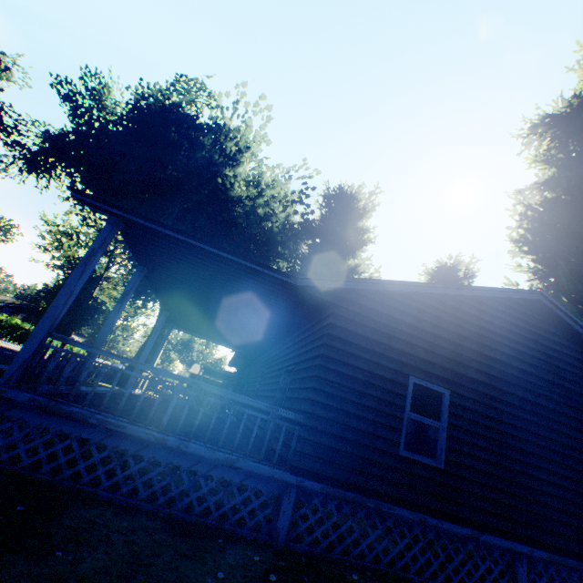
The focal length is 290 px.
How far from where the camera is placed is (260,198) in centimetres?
2077

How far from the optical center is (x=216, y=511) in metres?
5.33

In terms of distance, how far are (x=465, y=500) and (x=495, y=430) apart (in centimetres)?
167

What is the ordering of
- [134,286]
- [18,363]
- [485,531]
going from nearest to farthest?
[18,363] → [485,531] → [134,286]

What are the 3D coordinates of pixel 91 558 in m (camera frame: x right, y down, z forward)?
(-2.15, 2.88, 3.14)

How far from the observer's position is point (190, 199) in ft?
77.3

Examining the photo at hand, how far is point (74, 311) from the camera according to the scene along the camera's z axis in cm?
2072

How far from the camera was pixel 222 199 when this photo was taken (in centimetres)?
2580

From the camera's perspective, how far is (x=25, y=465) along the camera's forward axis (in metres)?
4.44

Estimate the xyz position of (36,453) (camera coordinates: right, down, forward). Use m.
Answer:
(-4.77, 3.03, 5.46)

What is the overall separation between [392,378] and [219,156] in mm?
24985

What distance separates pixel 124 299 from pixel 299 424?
5.59m

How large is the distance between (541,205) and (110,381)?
1329 inches

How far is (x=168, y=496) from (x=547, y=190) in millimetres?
22079

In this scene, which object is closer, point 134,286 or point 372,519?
point 372,519

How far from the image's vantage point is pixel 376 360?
638 cm

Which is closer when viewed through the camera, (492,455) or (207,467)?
(207,467)

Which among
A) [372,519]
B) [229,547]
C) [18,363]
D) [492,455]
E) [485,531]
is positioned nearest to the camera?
[229,547]

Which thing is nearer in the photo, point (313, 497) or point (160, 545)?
point (160, 545)

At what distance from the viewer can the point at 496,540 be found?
570 cm

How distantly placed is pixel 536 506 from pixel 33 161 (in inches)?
1463

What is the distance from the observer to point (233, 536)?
4.72 metres

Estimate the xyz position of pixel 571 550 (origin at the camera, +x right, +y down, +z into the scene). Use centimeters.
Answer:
(591, 547, 615)
